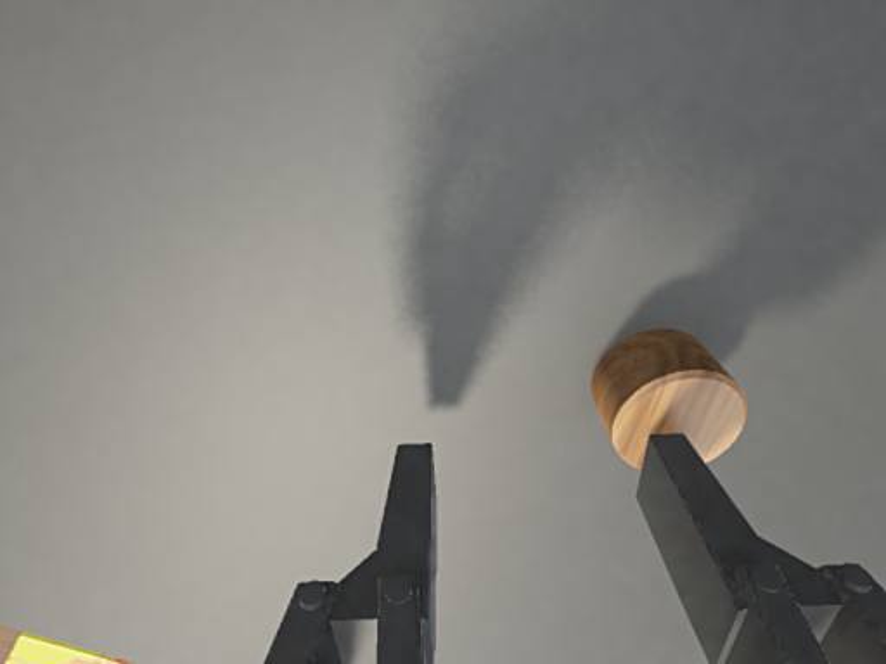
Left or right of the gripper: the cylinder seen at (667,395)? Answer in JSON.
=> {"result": "right"}
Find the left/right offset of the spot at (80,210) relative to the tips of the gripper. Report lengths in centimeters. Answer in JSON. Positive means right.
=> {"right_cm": -10.5}
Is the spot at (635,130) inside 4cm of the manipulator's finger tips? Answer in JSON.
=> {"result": false}
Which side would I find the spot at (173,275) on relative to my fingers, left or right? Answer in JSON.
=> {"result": "left"}
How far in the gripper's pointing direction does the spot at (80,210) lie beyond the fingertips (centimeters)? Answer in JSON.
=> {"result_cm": 1.9}
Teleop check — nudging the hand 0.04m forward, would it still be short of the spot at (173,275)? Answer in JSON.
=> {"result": false}
